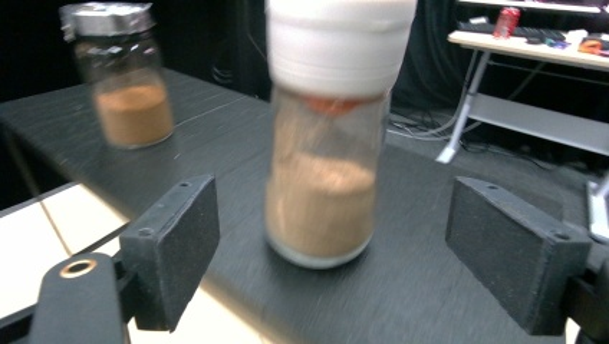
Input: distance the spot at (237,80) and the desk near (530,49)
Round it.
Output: approx. 150 centimeters
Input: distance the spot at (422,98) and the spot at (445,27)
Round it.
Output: approx. 45 centimeters
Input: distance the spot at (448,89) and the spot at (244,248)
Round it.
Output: approx. 215 centimeters
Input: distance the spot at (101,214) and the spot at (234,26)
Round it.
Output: approx. 144 centimeters
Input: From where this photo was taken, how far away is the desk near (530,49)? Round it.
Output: approx. 146 centimeters
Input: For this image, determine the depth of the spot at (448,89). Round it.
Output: approx. 206 centimeters
